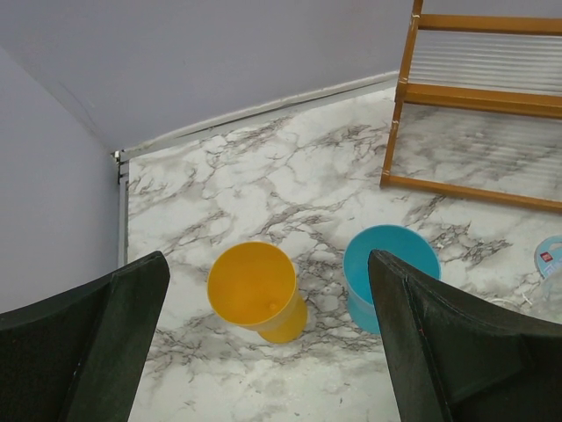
Input: Taking the orange cup near (256, 288) as the reference, how far behind it is the surface at (107, 15) in depth (cm)?
Output: The distance from the camera to the surface at (107, 15) minus the distance to the orange cup near (256, 288) comes out to 6.6 cm.
Input: Are the camera and the surface at (492, 223) less than 100 cm apart?
Output: yep
Input: Checking: how far is the surface at (302, 326) from my camera right now (cm)?
Output: The z-distance from the camera to the surface at (302, 326) is 44.8 cm.
Input: Between the surface at (9, 276) and the surface at (343, 43), which is at greater depth?
Output: Between the surface at (343, 43) and the surface at (9, 276), the one that lies farther from the camera is the surface at (343, 43).
Input: Between the surface at (128, 251) and the surface at (32, 236), which is at greater depth?
Output: Comparing how far the surface at (128, 251) and the surface at (32, 236) are from the camera, the farther is the surface at (128, 251).
